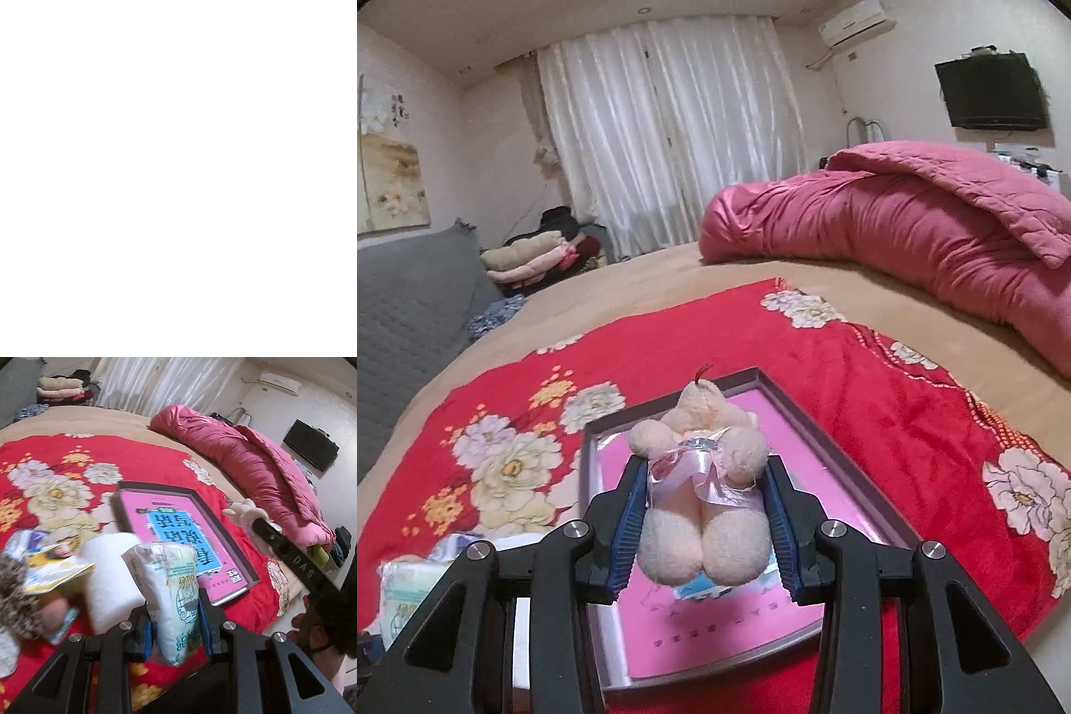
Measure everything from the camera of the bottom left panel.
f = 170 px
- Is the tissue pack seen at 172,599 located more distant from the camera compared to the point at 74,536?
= No
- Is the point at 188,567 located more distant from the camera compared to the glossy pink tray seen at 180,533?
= No
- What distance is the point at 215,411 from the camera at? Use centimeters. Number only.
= 267.0
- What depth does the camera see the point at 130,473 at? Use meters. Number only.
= 0.461
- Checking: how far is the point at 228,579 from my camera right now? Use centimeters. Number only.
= 32.2
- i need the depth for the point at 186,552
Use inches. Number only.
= 4.1
